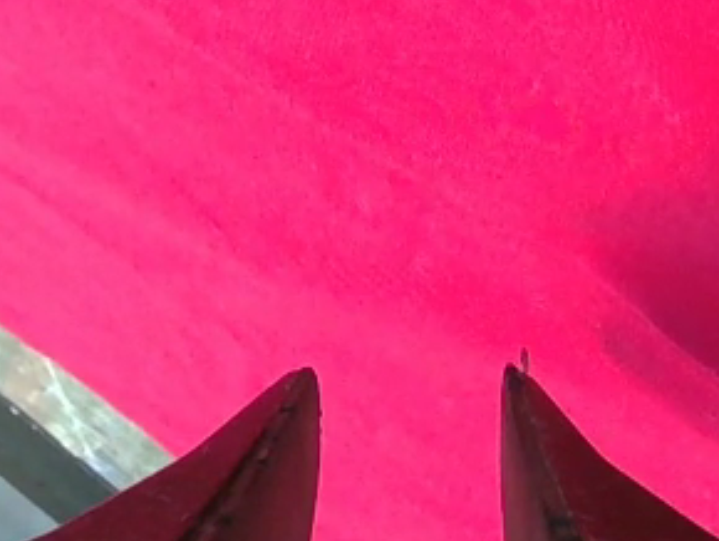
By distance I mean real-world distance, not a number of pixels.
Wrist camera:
Please determine how far apart the point at (53, 405) and the point at (425, 35) are. Tell me briefly. Looks like 33.3 cm.
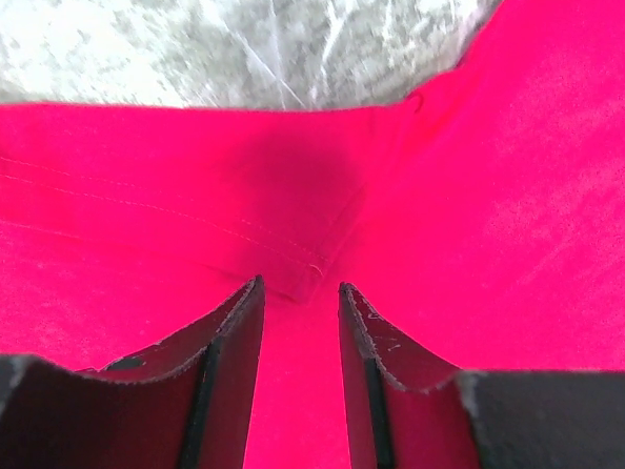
Please determine how far apart the point at (458, 291) and the point at (426, 74) are. Tell me briefly. Looks like 10.2 cm.
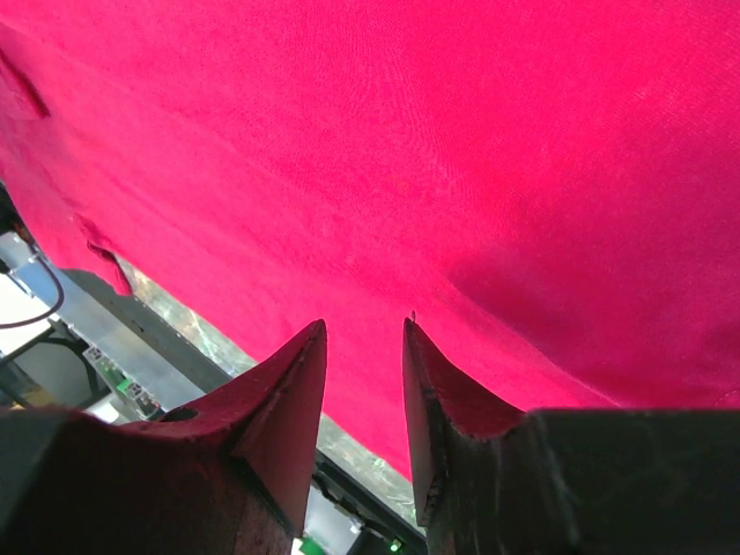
Please determine how far apart the point at (458, 169) and the point at (293, 454) are. Tell me briefly. Looks like 9.1 cm.
